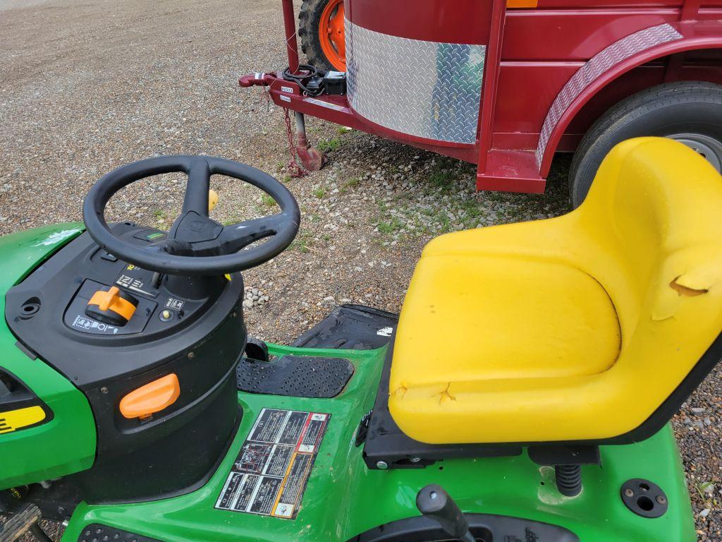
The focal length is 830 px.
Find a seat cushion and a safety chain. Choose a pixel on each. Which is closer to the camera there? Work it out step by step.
Seat cushion: pixel (502, 321), depth: about 135.3 cm
Safety chain: pixel (289, 133), depth: about 311.2 cm
Depths: 135.3 < 311.2
Answer: seat cushion
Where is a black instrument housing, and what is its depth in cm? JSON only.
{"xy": [139, 363], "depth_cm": 130.5}
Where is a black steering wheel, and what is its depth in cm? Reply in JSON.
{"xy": [193, 219], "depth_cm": 137.9}
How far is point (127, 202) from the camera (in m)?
3.07
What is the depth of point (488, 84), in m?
2.23
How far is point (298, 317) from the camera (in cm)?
234.3
